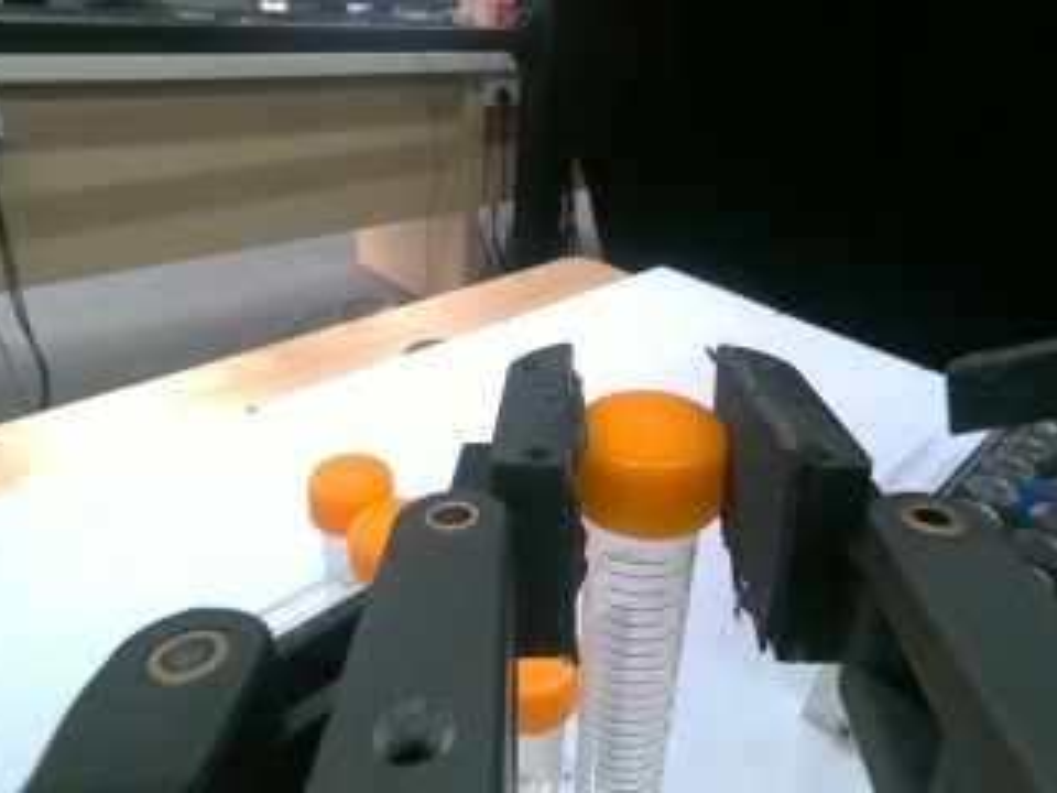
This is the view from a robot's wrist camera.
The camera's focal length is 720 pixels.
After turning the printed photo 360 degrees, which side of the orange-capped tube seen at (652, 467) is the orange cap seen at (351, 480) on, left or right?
Left.
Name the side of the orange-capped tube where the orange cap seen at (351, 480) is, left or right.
Left.
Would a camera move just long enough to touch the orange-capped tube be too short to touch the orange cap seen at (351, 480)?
Yes.
